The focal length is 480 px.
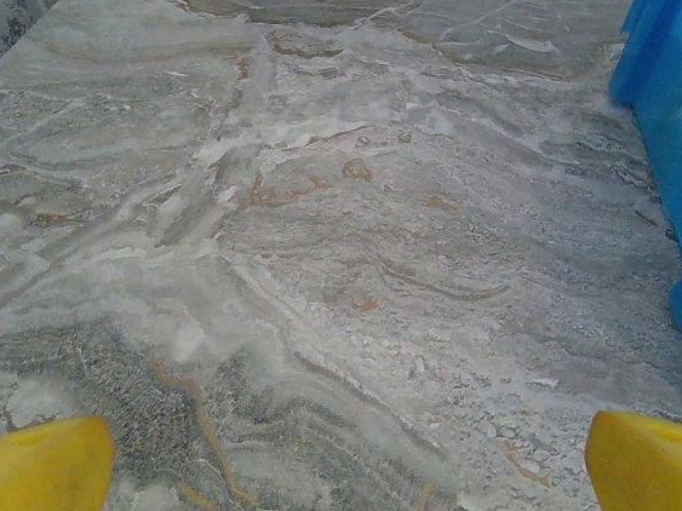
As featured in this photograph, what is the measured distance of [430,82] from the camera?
0.882ft

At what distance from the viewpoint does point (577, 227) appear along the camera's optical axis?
0.199 metres

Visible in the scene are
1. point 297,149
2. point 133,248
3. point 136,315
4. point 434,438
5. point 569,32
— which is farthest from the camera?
point 569,32

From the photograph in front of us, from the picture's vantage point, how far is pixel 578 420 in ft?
0.490

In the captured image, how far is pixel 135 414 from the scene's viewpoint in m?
0.155

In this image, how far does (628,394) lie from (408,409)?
72 millimetres

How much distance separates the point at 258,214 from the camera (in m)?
0.210

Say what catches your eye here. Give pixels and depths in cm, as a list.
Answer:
- tray wall (678, 118): 19.6 cm

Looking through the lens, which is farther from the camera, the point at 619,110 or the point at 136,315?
the point at 619,110

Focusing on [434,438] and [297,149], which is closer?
[434,438]

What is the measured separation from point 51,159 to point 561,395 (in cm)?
25.3

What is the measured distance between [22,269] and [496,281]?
193 mm

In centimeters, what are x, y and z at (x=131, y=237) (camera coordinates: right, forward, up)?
(-9.0, 20.4, 0.8)

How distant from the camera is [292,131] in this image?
0.807 feet

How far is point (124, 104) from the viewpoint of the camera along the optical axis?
266 millimetres

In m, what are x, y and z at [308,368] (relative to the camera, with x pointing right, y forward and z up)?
(-0.011, 0.164, -0.039)

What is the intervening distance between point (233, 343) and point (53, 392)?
0.206 ft

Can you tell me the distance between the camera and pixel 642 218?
0.201 metres
